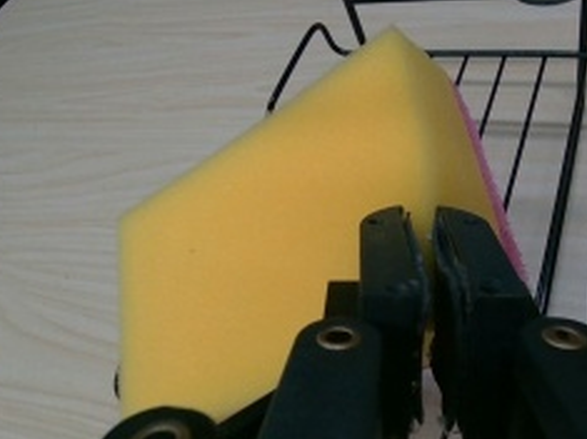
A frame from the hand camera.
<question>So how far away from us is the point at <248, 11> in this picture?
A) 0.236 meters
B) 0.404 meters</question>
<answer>B)</answer>
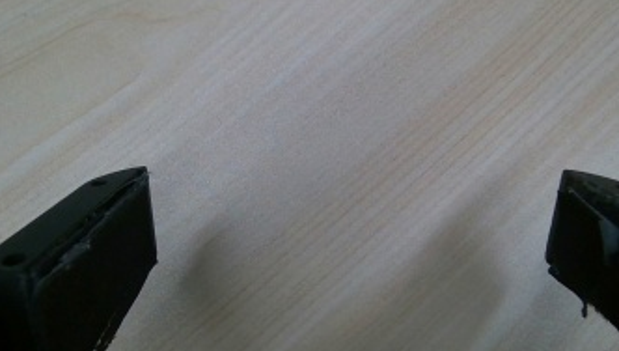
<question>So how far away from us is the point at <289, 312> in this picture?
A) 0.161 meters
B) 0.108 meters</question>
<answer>B)</answer>
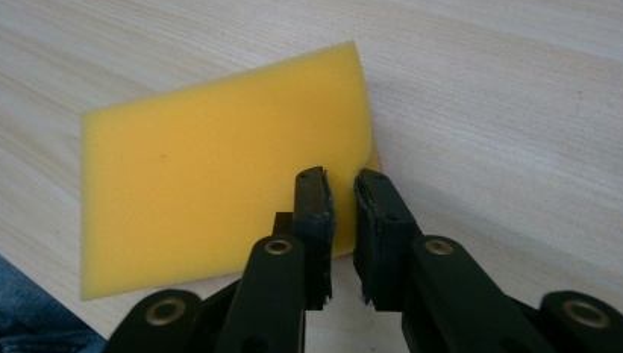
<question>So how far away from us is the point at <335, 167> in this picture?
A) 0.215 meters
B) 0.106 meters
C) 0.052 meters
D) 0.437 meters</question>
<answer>B)</answer>
